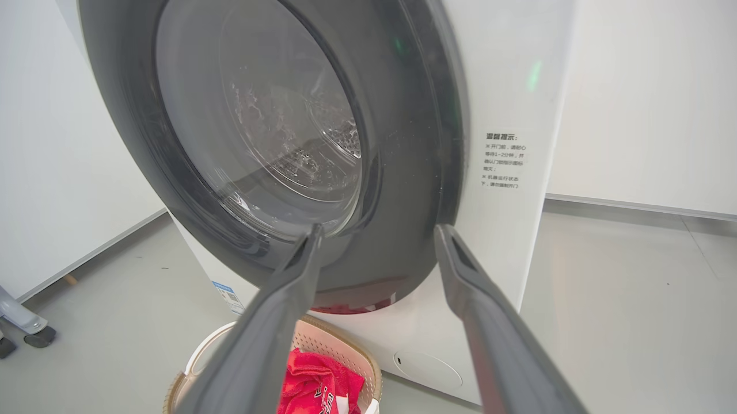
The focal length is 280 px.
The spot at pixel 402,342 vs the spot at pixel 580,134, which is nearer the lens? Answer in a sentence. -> Pretty sure it's the spot at pixel 402,342.
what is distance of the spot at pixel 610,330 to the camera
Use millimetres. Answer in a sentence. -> I'd say 507 mm.
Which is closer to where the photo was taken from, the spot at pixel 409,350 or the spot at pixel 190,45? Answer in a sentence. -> The spot at pixel 190,45 is the nearer one.
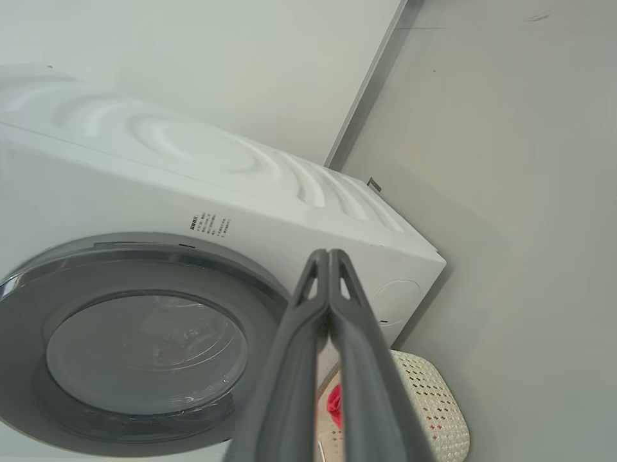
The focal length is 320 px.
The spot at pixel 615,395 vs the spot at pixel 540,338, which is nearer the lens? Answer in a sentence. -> Pretty sure it's the spot at pixel 615,395.
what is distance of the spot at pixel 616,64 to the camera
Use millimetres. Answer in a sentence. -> I'd say 438 mm.
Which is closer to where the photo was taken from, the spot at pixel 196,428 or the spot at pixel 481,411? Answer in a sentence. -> The spot at pixel 481,411 is the nearer one.
